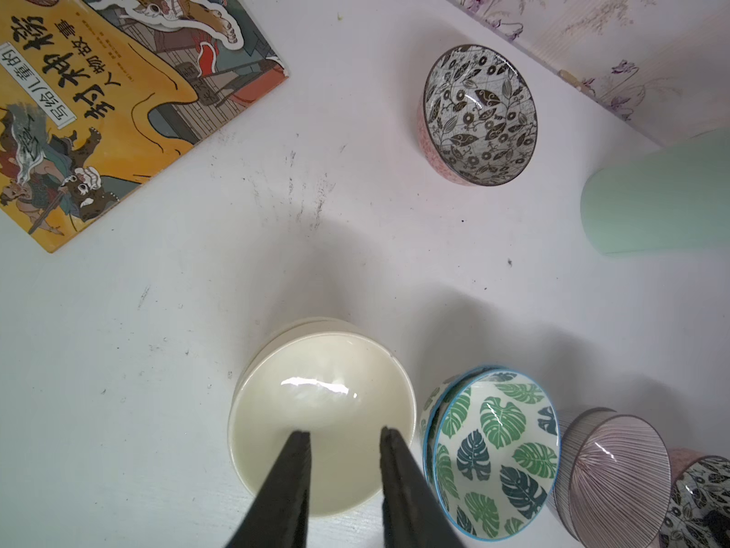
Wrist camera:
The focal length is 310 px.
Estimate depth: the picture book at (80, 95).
That's 21.0 cm.
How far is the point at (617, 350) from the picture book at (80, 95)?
My estimate is 58.3 cm.
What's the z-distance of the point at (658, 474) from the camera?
I'd say 29.6 cm.
